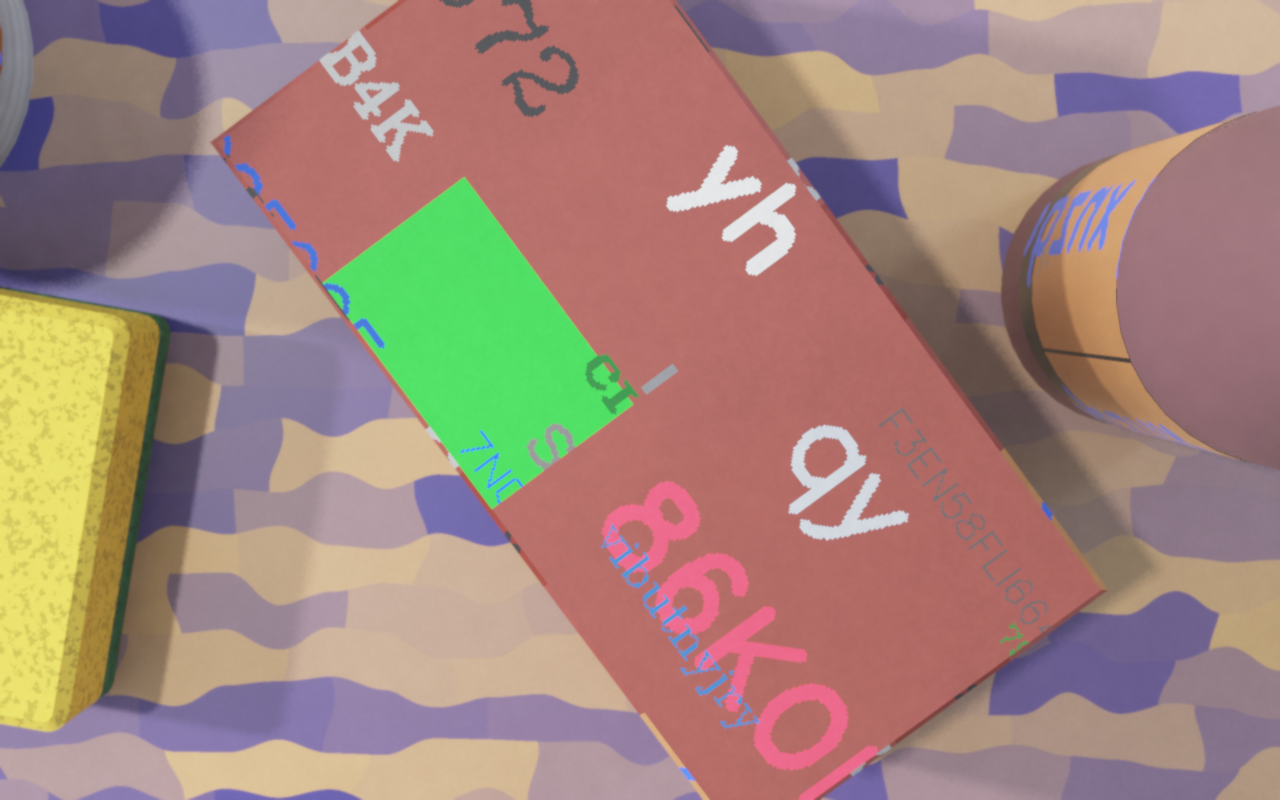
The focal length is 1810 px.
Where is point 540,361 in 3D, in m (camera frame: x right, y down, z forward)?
(-0.013, -0.005, 0.234)

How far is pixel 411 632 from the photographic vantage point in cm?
31.1

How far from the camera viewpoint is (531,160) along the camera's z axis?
0.232 metres

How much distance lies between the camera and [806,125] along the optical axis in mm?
306

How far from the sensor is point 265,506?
31.0 centimetres

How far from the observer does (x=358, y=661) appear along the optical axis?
0.311 metres

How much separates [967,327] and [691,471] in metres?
0.091

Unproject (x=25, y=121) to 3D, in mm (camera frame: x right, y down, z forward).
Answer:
(-104, -47, 306)

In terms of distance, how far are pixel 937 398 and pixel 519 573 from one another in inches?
3.98

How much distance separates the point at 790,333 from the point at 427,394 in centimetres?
4.8

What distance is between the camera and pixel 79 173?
1.006 ft

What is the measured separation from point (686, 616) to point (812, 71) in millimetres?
112

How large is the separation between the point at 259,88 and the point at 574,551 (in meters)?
0.115

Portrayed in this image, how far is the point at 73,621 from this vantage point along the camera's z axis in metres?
0.284

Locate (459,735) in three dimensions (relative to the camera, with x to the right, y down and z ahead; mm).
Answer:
(-31, 58, 312)

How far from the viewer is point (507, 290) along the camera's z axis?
23.3cm

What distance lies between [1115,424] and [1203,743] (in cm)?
6.5

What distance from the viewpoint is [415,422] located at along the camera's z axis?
0.309 m
